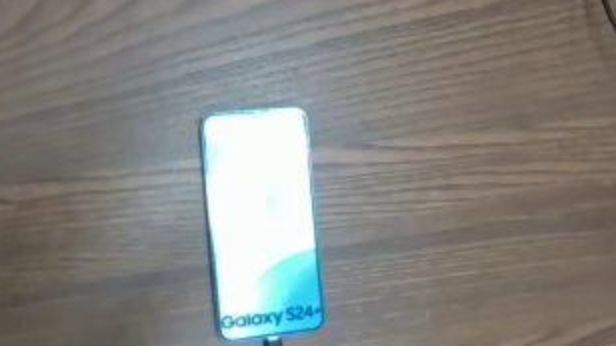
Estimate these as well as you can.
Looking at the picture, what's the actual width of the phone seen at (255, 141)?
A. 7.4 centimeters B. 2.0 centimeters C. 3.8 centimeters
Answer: A.
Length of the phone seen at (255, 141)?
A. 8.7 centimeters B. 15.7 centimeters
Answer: B.
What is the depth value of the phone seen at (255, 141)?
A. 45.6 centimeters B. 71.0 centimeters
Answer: A.
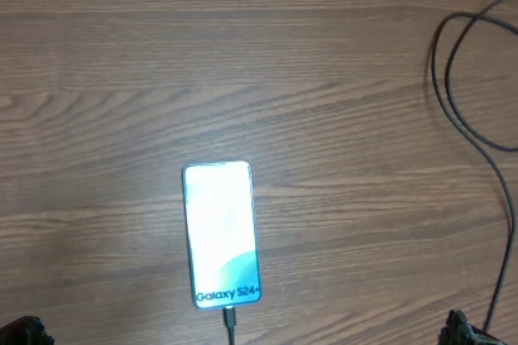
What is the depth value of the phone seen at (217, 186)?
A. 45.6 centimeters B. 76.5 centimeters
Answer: A.
